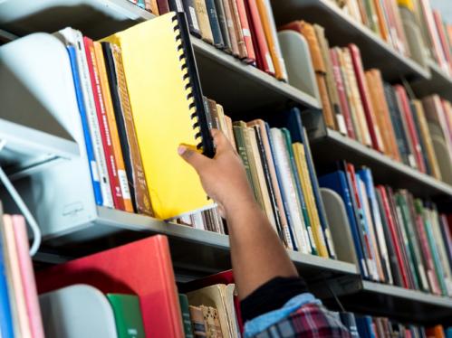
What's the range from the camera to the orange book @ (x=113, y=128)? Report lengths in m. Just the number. 2.00
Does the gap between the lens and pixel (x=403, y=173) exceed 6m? No.
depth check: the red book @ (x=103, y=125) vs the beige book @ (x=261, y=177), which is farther beige book
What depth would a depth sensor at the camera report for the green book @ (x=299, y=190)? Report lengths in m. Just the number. 2.62
